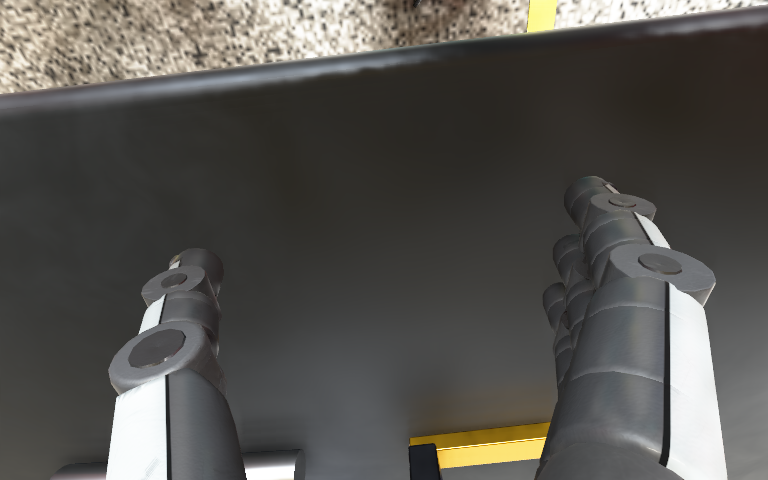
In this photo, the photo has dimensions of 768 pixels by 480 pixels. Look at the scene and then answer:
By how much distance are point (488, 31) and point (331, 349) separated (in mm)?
955

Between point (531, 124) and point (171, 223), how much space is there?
0.255m

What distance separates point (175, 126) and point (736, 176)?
14.56 inches

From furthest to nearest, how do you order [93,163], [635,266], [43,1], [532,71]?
[43,1], [93,163], [532,71], [635,266]

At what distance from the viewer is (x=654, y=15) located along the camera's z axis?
891mm

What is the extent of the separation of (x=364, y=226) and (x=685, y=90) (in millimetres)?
214

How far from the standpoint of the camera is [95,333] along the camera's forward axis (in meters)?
0.296

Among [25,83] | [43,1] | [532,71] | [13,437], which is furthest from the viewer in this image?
[25,83]

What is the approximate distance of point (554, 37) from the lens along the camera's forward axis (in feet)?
0.623

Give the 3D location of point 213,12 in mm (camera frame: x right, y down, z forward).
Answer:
(-449, -599, 880)

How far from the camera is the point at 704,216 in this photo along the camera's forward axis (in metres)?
0.242

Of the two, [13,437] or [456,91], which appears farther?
[13,437]

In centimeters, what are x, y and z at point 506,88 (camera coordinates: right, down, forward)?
(7.3, -9.0, 19.8)

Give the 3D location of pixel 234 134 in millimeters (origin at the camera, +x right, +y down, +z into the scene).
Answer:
(-94, -66, 210)

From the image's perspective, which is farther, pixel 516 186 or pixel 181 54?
pixel 181 54

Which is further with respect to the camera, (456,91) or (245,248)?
(245,248)

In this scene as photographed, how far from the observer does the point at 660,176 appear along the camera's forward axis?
8.90 inches

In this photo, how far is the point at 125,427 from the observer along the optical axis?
6.7cm

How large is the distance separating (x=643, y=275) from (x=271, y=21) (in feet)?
3.522

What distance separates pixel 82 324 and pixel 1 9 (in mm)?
1158

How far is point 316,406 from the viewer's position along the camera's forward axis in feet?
1.151

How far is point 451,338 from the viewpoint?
30.2 cm

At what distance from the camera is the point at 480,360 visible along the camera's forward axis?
317 millimetres
